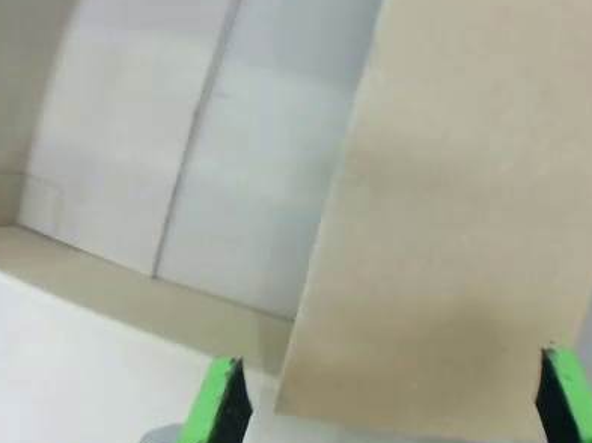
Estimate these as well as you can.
In terms of depth, which comes first from the camera: the surface at (223, 228) or the surface at (473, 65)?
[A] the surface at (223, 228) [B] the surface at (473, 65)
[B]

Say which is more distant from the camera: the surface at (351, 431) or the surface at (496, 250).
[A] the surface at (496, 250) [B] the surface at (351, 431)
[B]

Quick one: depth of the surface at (553, 330)?
[A] 20.7 cm [B] 13.0 cm [C] 8.2 cm [D] 32.8 cm
[A]

What is the depth separation between the surface at (338, 439) and the surface at (47, 268), the farther of the two?
[A] 22.8 cm [B] 12.7 cm [C] 7.0 cm
[C]

